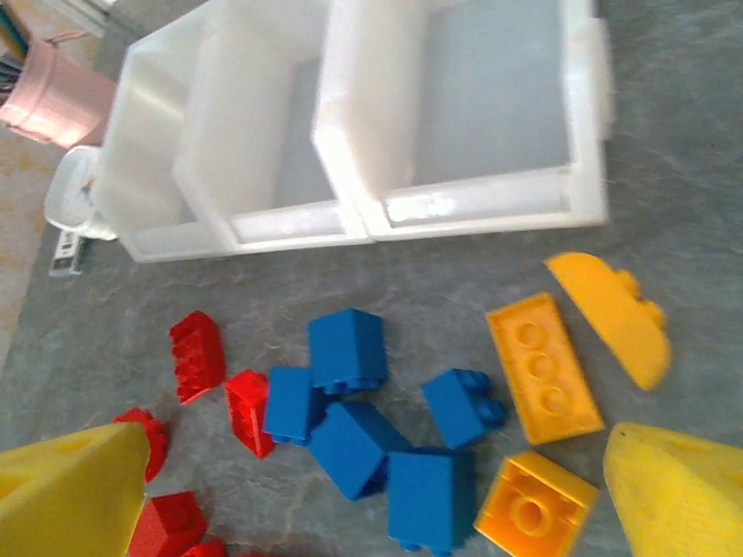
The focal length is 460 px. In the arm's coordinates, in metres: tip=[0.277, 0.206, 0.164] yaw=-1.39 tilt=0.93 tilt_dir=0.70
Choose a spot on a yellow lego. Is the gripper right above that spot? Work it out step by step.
Yellow lego: pixel (555, 406)
Spot straight below the gripper: (547, 432)
Offset right in the picture ≈ 0.004 m
Offset up in the picture ≈ 0.010 m
Picture right, in the arm's axes = (cos(yaw), sin(yaw)) = (cos(-1.39), sin(-1.39)) = (0.180, -0.984)
Picture up, in the arm's axes = (-sin(yaw), cos(yaw)) = (0.984, 0.180)
Move = offset right × picture right + offset up × picture up = 0.004 × (0.180, -0.984) + 0.010 × (0.984, 0.180) = (0.011, -0.002) m
New position = tip + move = (0.277, 0.206) + (0.011, -0.002) = (0.288, 0.204) m
Distance to move = √(0.011² + (-0.002)²) = 0.011 m
Lined up (within 0.02 m)? 0.011 < 0.02, so yes
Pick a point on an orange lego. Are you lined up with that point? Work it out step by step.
Orange lego: pixel (628, 322)
Spot straight below the gripper: (547, 432)
Offset right in the picture ≈ 0.040 m
Offset up in the picture ≈ 0.041 m
Picture right, in the arm's axes = (cos(yaw), sin(yaw)) = (cos(-1.39), sin(-1.39)) = (0.180, -0.984)
Picture up, in the arm's axes = (-sin(yaw), cos(yaw)) = (0.984, 0.180)
Move = offset right × picture right + offset up × picture up = 0.040 × (0.180, -0.984) + 0.041 × (0.984, 0.180) = (0.048, -0.032) m
New position = tip + move = (0.277, 0.206) + (0.048, -0.032) = (0.325, 0.174) m
Distance to move = √(0.048² + (-0.032)²) = 0.058 m
Lined up (within 0.02 m)? 0.058 ≥ 0.02, so no
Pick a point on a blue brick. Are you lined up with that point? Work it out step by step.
Blue brick: pixel (466, 412)
Spot straight below the gripper: (547, 432)
Offset right in the picture ≈ -0.030 m
Offset up in the picture ≈ 0.009 m
Picture right, in the arm's axes = (cos(yaw), sin(yaw)) = (cos(-1.39), sin(-1.39)) = (0.180, -0.984)
Picture up, in the arm's axes = (-sin(yaw), cos(yaw)) = (0.984, 0.180)
Move = offset right × picture right + offset up × picture up = -0.030 × (0.180, -0.984) + 0.009 × (0.984, 0.180) = (0.003, 0.031) m
New position = tip + move = (0.277, 0.206) + (0.003, 0.031) = (0.280, 0.237) m
Distance to move = √(0.003² + 0.031²) = 0.031 m
Lined up (within 0.02 m)? 0.031 ≥ 0.02, so no
